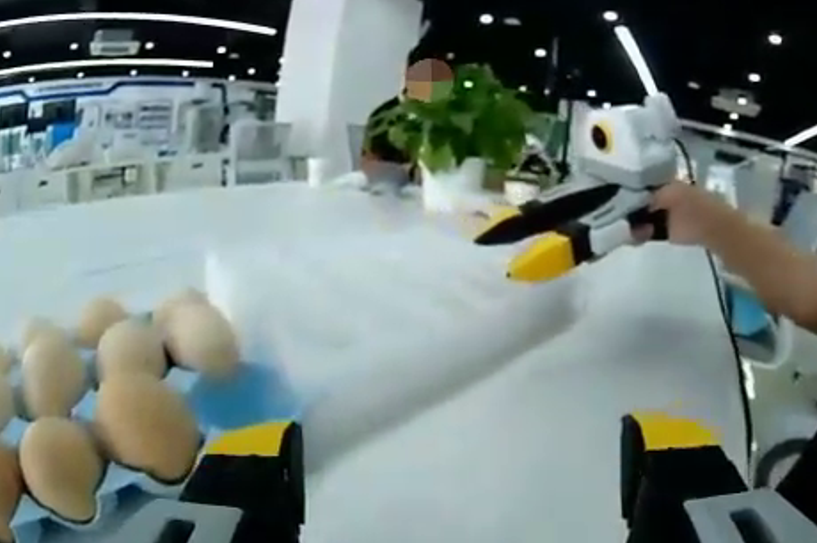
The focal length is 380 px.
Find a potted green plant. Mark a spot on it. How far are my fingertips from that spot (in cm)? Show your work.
Where the fingertips would meet: at (445, 391), depth ≈ 12.4 cm
Potted green plant: at (466, 130), depth ≈ 72.4 cm
Forward = object depth - fingertip depth = 72.4 - 12.4 = 60.0 cm
Right of the fingertips ≈ 2.9 cm
Down from the fingertips ≈ -28.2 cm
Straight-line distance = √(forward² + right² + down²) = √(60.0² + 2.9² + (-28.2)²) = 66.4 cm
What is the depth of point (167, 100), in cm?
463.9
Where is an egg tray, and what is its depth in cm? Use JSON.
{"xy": [256, 396], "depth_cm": 15.2}
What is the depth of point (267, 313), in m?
0.228
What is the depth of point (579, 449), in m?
0.180
